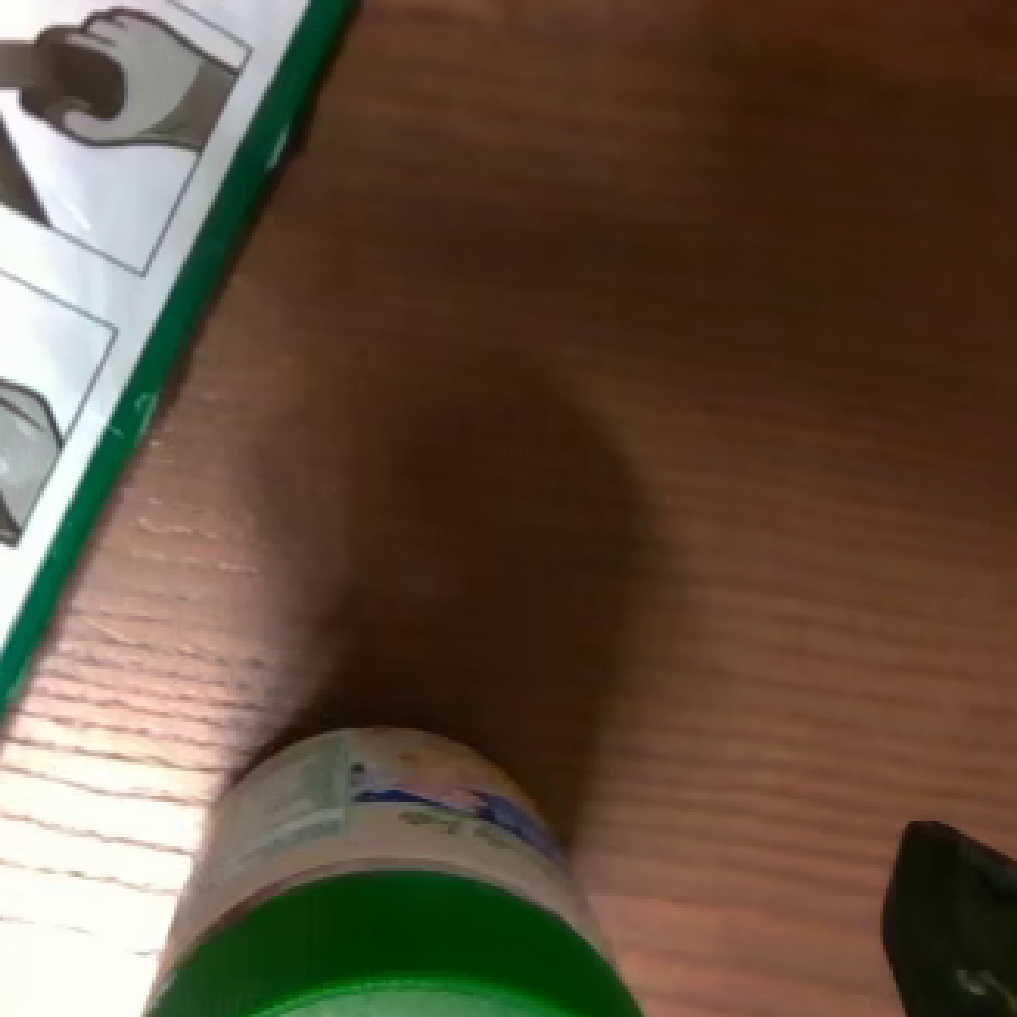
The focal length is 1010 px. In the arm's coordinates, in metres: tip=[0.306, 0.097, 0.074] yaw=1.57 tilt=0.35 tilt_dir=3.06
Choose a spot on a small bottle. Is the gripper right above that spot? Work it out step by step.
Small bottle: pixel (390, 937)
Spot straight below the gripper: (355, 789)
Gap right in the picture ≈ 0.003 m
Gap up in the picture ≈ -0.007 m
Picture right, in the arm's axes = (cos(yaw), sin(yaw)) = (cos(1.57), sin(1.57)) = (0.001, 1.000)
Picture up, in the arm's axes = (-sin(yaw), cos(yaw)) = (-1.000, 0.001)
Move = gap right · picture right + gap up · picture up = 0.003 · (0.001, 1.000) + (-0.007) · (-1.000, 0.001) = (0.007, 0.003) m
Goal = tip + move = (0.306, 0.097) + (0.007, 0.003) = (0.313, 0.100) m
Distance to move = √(0.007² + 0.003²) = 0.008 m
Lined up (within 0.02 m)? 0.008 < 0.02, so yes
